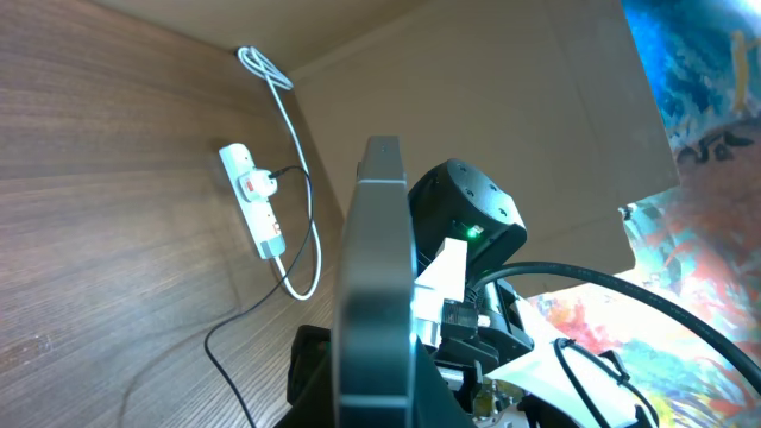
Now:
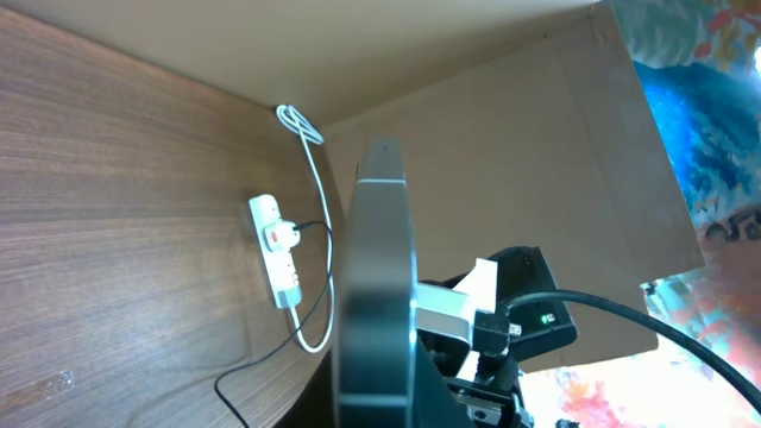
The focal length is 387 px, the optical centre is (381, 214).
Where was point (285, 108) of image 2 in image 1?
[248, 51]
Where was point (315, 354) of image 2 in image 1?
[305, 302]
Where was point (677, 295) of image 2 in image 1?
[649, 219]
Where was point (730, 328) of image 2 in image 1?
[697, 246]
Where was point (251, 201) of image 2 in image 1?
[221, 151]
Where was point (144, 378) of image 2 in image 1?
[129, 336]
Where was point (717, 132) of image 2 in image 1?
[691, 54]
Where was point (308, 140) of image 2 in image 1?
[276, 85]
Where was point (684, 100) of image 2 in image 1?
[659, 22]
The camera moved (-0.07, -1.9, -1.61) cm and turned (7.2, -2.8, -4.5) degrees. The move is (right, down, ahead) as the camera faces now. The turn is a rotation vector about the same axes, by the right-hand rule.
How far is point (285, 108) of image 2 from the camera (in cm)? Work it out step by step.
Match in image 1: (248, 51)
Lens distortion: small
With the camera's turn undone = (248, 51) rotated by (-7.2, 2.8, 4.5) degrees = (285, 99)
Disparity in y = 99 - 108 = -9 px, too small to triangulate
Depth by eye ≈ 87.3 cm
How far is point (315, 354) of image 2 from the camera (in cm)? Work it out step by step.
Match in image 1: (305, 302)
Lens distortion: small
With the camera's turn undone = (305, 302) rotated by (-7.2, 2.8, 4.5) degrees = (313, 348)
Disparity in y = 348 - 354 = -6 px, too small to triangulate
Depth by eye ≈ 73.2 cm
